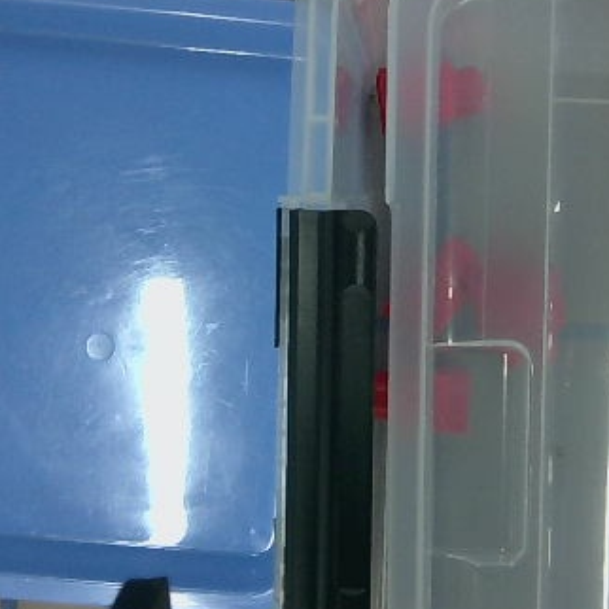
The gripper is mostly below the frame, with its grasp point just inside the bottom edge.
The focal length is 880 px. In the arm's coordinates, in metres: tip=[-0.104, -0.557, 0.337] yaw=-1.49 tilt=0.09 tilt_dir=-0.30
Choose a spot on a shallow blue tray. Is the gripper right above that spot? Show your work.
Shallow blue tray: pixel (65, 169)
Going straight down, the gripper lands at: (374, 360)
Error right in the picture: about -0.170 m
Error up in the picture: about 0.111 m
Picture right, in the arm's axes = (cos(yaw), sin(yaw)) = (cos(-1.49), sin(-1.49)) = (0.081, -0.997)
Picture up, in the arm's axes = (-sin(yaw), cos(yaw)) = (0.997, 0.081)
Move = error right * picture right + error up * picture up = -0.170 * (0.081, -0.997) + 0.111 * (0.997, 0.081) = (0.097, 0.178) m
Goal = tip + move = (-0.104, -0.557) + (0.097, 0.178) = (-0.007, -0.379) m
Distance to move = sqrt(0.097^2 + 0.178^2) = 0.203 m
Lined up (within 0.02 m)? 0.203 >= 0.02, so no
